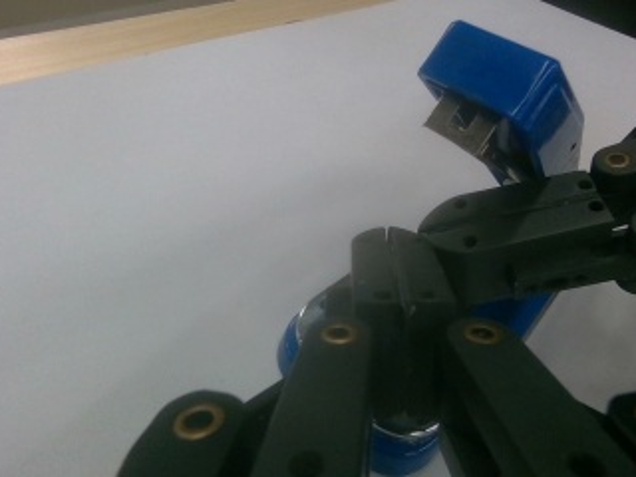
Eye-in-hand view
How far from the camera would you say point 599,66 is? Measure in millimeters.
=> I'd say 339 mm.
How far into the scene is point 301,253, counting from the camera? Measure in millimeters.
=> Maybe 172 mm.
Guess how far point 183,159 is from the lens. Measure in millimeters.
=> Around 204 mm.
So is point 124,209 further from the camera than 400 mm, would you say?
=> no
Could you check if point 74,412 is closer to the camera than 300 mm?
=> yes
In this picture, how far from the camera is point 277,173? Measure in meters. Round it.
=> Roughly 0.20 m.
